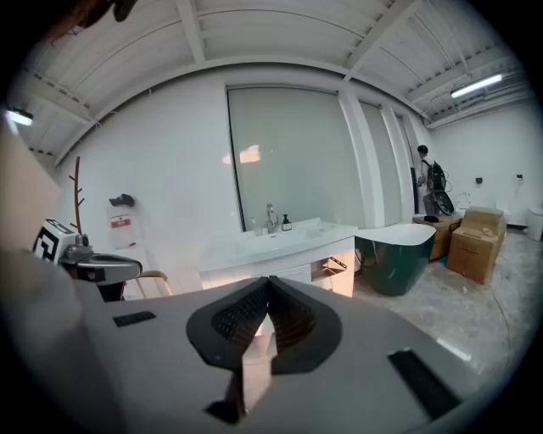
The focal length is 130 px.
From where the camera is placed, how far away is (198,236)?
1.046 metres

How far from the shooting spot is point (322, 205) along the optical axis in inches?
55.44

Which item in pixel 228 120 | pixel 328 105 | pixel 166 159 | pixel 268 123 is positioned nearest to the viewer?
pixel 166 159

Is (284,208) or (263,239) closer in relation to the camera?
(263,239)

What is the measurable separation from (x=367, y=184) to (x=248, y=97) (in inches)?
72.77

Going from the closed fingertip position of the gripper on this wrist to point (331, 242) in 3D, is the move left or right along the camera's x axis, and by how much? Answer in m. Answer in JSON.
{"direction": "right", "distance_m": 0.365}

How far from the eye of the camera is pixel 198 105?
0.996 meters

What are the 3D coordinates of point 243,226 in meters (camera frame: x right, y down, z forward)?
(-0.291, 0.119, 1.246)

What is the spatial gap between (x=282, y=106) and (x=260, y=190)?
1.122 meters

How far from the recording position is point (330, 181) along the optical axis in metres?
1.421

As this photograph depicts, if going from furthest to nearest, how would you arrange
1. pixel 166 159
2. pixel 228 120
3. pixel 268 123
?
pixel 268 123, pixel 228 120, pixel 166 159

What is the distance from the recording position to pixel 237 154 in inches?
48.48

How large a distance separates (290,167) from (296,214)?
52.0 cm

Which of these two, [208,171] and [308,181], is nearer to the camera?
[208,171]

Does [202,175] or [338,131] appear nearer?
[202,175]

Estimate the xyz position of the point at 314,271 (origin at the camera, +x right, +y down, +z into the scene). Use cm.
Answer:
(28.2, 38.4, 79.9)

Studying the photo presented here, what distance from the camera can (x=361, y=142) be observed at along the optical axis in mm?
1341

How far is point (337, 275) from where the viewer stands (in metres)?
0.781

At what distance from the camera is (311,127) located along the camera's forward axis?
1.371 metres

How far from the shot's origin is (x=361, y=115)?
1.295 metres

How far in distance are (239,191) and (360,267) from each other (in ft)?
5.129

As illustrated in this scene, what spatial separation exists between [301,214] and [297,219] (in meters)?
0.073

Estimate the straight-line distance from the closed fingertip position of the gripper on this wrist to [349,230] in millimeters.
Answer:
822

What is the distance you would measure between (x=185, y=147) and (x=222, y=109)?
541 millimetres

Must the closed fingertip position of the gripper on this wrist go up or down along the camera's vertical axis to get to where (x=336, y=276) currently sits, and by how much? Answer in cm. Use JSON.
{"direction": "down", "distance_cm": 37.6}

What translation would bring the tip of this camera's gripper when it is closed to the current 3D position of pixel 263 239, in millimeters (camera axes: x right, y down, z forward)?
(-68, 151, 934)

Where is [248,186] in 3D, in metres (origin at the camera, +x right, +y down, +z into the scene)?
(-0.245, -0.290, 1.259)
